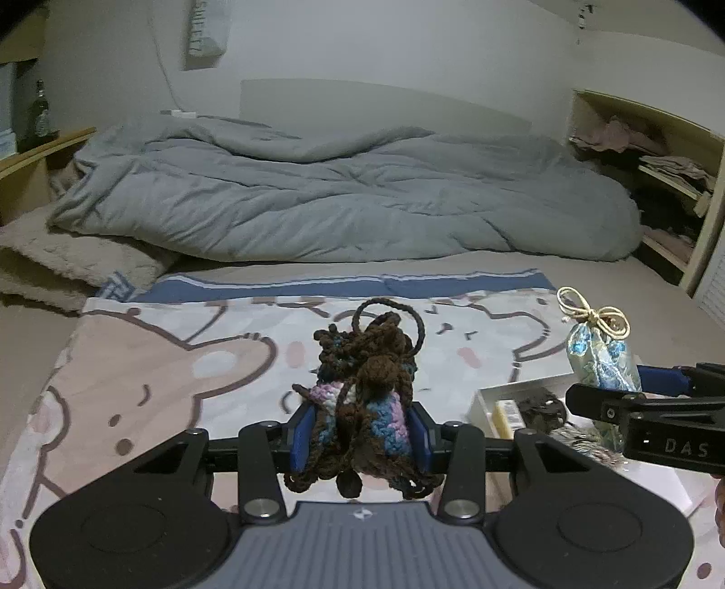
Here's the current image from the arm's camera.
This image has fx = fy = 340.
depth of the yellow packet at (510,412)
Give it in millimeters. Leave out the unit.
347
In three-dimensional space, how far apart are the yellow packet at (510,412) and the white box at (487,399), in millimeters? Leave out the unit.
47
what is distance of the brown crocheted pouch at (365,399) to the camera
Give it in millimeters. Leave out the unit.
134
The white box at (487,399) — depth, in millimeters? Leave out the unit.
392
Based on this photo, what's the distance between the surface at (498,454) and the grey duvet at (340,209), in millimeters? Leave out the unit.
692
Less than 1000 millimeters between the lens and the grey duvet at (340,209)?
yes
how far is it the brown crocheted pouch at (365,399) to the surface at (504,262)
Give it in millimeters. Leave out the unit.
765
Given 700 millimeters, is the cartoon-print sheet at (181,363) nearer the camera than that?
yes
